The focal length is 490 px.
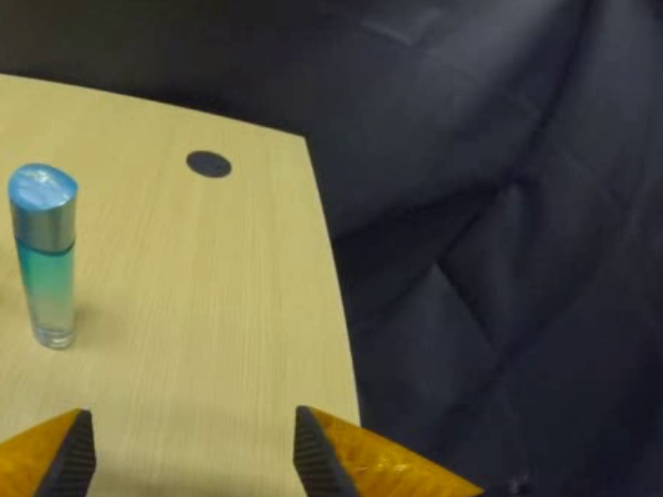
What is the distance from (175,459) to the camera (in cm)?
28.3

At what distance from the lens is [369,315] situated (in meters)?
1.107

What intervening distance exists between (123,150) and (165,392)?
357 millimetres

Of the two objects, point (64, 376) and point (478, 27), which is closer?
point (64, 376)

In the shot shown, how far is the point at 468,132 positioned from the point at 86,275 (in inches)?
25.82

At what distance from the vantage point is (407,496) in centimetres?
10.5

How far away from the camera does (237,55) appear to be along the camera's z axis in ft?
2.128

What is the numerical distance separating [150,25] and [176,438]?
2.005 feet

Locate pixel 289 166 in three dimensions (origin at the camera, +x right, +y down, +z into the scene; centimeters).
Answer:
(-5.2, -12.2, 63.0)

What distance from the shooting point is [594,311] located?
2.168 feet

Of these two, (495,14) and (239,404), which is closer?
(239,404)

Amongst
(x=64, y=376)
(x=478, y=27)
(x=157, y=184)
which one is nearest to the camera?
(x=64, y=376)

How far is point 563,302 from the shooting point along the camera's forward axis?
28.19 inches

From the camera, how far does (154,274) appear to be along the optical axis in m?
0.411

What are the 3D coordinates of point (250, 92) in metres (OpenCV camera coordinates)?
(-0.110, -0.268, 0.695)

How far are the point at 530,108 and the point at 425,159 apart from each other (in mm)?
219

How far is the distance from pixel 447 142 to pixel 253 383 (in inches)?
23.59

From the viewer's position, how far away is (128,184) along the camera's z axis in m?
0.493

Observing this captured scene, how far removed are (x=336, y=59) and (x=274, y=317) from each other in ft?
1.507

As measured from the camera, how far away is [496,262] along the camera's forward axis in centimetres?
84.9

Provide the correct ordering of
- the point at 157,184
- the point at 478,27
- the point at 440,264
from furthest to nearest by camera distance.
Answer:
the point at 440,264
the point at 478,27
the point at 157,184

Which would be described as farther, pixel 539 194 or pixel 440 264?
pixel 440 264

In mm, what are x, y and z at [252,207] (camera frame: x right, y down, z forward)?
(-86, -52, 534)
